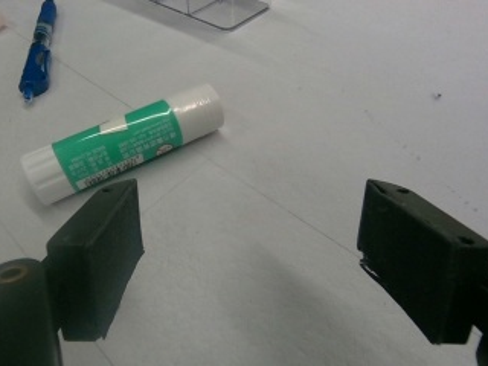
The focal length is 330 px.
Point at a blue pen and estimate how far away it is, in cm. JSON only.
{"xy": [35, 77], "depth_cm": 21.1}
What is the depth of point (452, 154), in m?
0.172
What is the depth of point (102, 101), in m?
0.208
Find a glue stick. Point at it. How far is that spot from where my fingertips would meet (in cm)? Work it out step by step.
Where the fingertips would meet: pixel (246, 201), depth ≈ 11.2 cm
Glue stick: pixel (77, 163), depth ≈ 14.7 cm
Forward = object depth − fingertip depth = 14.7 − 11.2 = 3.5 cm
Right of the fingertips ≈ -7.3 cm
Down from the fingertips ≈ -1.5 cm
Distance = √(forward² + right² + down²) = √(3.5² + (-7.3)² + (-1.5)²) = 8.2 cm
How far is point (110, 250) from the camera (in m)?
0.075
